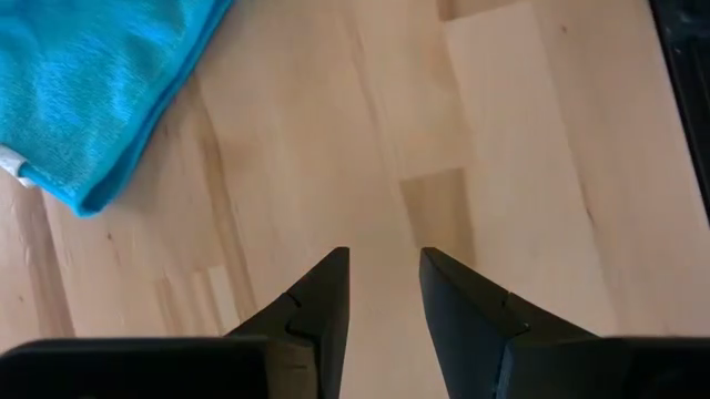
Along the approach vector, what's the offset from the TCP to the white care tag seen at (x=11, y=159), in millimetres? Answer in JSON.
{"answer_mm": 79}
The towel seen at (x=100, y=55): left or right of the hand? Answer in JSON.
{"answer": "left"}
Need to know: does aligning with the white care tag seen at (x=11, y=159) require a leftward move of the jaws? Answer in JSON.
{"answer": true}
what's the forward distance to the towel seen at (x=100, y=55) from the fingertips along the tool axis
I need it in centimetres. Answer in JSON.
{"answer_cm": 10.0}
